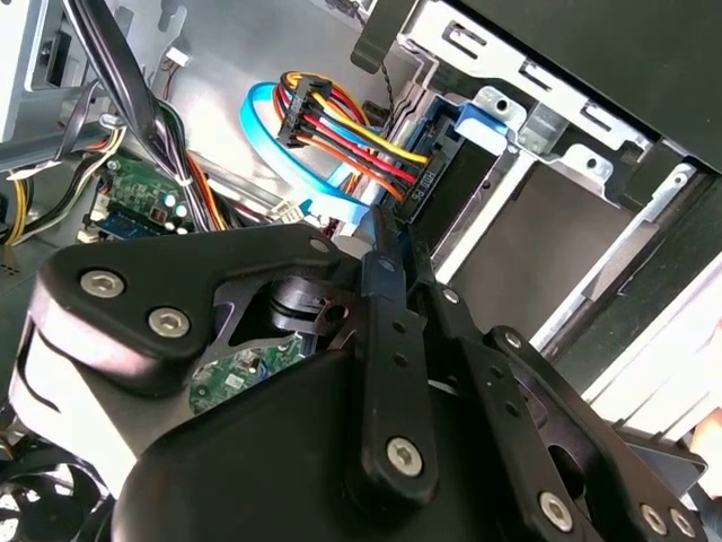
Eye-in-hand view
Depth estimate for the surface at <99, 504>, please. I need it in millimeters. Digits only.
316
Depth estimate for the surface at <168, 340>, please. I need it in millimeters. Digits only.
68
Depth estimate for the blue plastic carrier at pixel <480, 119>, please. I need it in millimeters. Digits only.
139
